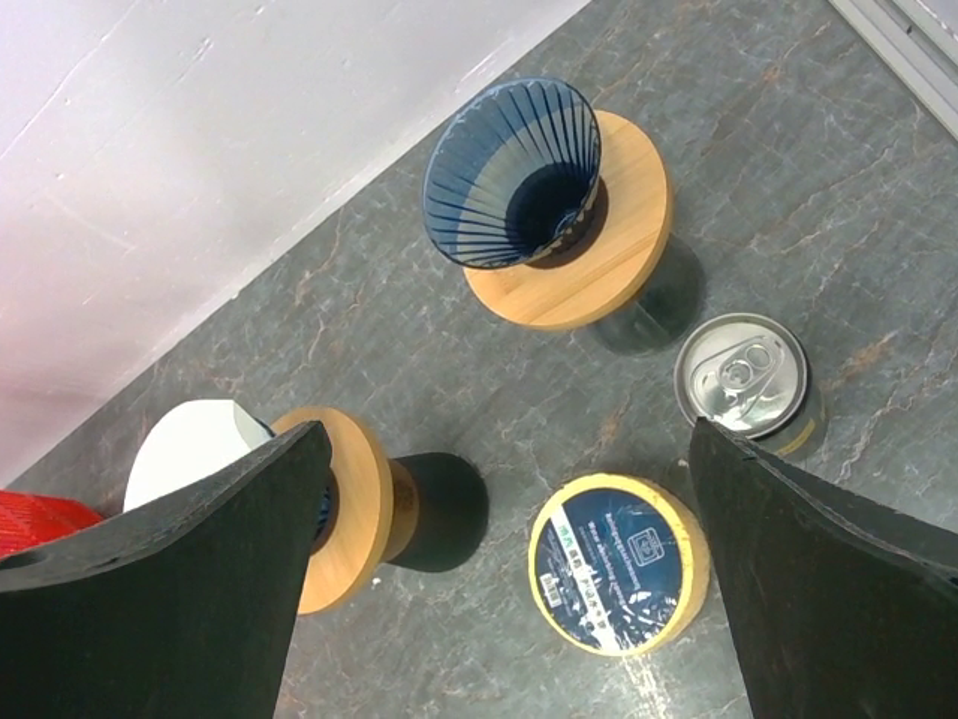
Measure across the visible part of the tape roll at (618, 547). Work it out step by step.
Real span ~ 10.3 cm
Edge pixels: (618, 475), (618, 655)
Span in pixels = 655 - 475 = 180 px
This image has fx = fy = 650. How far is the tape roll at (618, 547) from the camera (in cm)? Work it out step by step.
Depth = focal length * real span / span in pixels = 650 * 10.3 / 180 = 37.2 cm
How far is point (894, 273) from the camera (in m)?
0.381
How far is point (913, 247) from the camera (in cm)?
37.9
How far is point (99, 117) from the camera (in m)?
0.494
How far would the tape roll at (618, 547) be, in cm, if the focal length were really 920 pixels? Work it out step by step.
Depth = focal length * real span / span in pixels = 920 * 10.3 / 180 = 52.6 cm
